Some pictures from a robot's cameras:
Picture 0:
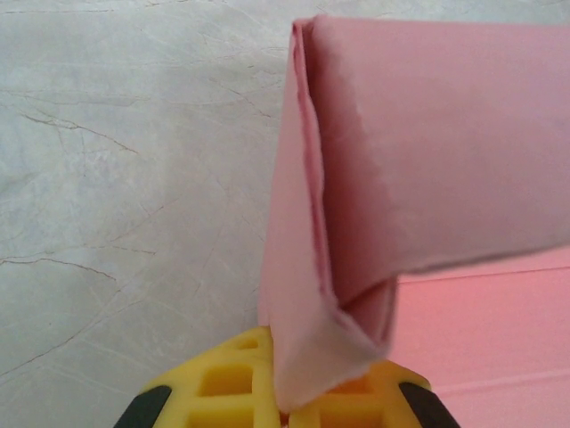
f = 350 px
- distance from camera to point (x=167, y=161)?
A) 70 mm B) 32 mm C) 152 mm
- C
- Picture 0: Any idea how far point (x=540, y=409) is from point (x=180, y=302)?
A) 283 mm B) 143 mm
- B
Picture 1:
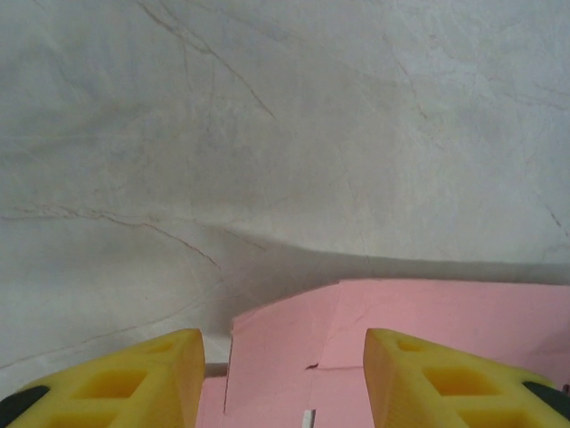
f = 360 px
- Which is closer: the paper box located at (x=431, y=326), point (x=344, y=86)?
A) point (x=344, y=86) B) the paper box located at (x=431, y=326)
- A
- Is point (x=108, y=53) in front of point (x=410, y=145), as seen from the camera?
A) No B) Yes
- B
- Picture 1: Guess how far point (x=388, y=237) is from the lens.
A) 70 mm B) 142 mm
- B
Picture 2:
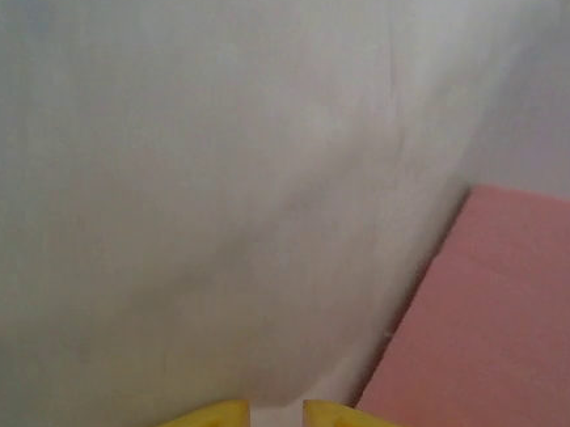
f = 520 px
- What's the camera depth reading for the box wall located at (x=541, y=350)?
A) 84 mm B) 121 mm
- A
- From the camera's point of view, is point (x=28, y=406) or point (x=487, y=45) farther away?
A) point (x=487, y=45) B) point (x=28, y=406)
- A
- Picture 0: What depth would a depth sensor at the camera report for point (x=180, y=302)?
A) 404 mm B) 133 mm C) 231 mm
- B
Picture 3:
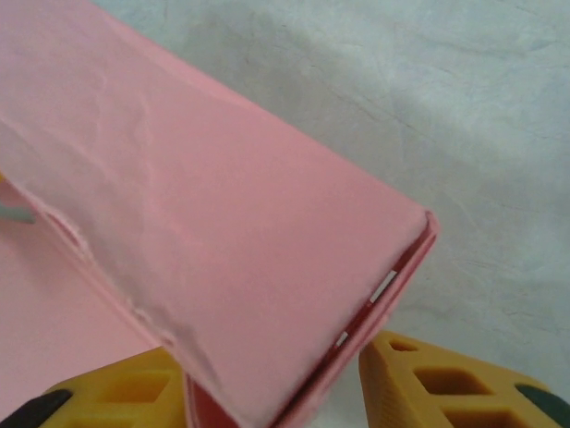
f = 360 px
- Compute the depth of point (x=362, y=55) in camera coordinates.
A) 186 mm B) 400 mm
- A
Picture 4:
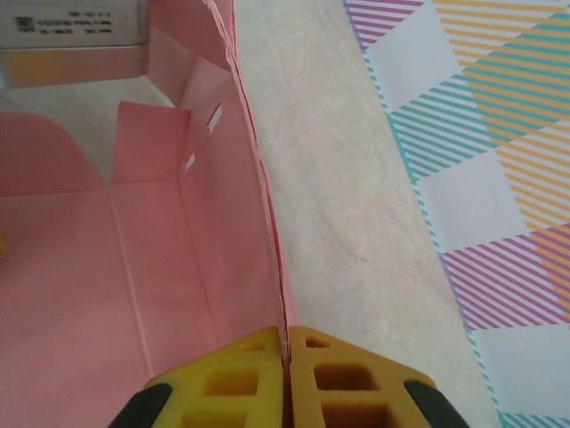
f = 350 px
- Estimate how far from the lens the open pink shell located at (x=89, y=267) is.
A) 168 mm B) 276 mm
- A
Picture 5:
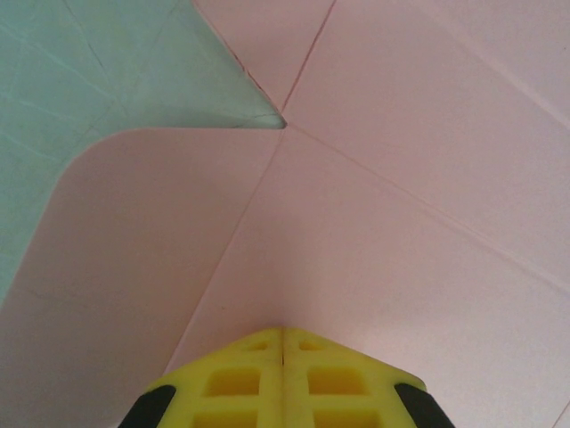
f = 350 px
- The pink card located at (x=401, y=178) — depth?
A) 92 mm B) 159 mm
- A
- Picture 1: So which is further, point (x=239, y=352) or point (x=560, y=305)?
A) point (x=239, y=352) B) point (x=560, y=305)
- B
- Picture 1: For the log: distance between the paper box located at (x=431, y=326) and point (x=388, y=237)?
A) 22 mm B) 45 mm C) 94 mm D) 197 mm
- B
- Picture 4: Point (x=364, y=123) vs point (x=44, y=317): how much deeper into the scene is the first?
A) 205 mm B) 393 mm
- A
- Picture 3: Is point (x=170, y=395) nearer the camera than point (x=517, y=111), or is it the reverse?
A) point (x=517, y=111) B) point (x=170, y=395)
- B
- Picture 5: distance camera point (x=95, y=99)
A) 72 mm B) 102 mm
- A
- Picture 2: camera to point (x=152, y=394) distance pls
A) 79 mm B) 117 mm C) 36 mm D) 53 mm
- A
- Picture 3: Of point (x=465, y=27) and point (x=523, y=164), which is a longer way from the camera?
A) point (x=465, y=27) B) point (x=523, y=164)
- A
